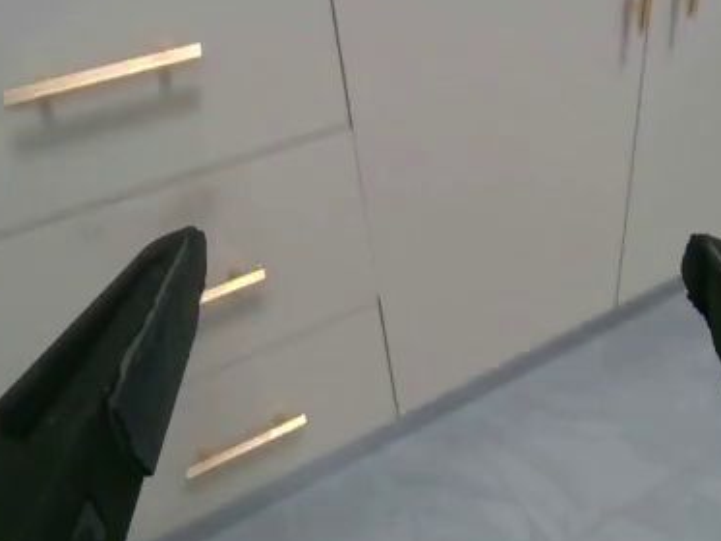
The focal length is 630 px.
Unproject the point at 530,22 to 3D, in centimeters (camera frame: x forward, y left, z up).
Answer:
(65.3, -17.8, 26.0)

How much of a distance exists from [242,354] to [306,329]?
0.251 ft

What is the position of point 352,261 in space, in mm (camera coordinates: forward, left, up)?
(720, 8, 10)

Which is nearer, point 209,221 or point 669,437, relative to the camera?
point 209,221

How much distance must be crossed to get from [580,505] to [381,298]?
42.4cm

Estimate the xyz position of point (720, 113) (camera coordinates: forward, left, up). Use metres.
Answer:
(0.869, -0.512, 0.225)

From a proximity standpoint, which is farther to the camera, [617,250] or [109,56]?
[617,250]

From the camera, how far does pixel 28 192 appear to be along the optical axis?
52.8cm

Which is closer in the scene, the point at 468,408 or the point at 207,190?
the point at 207,190

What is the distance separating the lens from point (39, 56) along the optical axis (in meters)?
0.483

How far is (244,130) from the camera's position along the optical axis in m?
0.584

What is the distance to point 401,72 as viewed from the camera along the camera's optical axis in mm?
621

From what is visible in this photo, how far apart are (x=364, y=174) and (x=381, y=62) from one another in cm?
11.6

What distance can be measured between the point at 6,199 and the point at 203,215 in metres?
0.160

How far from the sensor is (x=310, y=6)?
0.550 meters

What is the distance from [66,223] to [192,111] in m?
0.143

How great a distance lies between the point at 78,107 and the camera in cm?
51.2

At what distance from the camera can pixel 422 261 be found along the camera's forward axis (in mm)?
767

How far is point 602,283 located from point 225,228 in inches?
23.80

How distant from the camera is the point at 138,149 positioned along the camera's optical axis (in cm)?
55.1

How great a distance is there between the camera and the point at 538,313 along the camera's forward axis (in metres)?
0.928
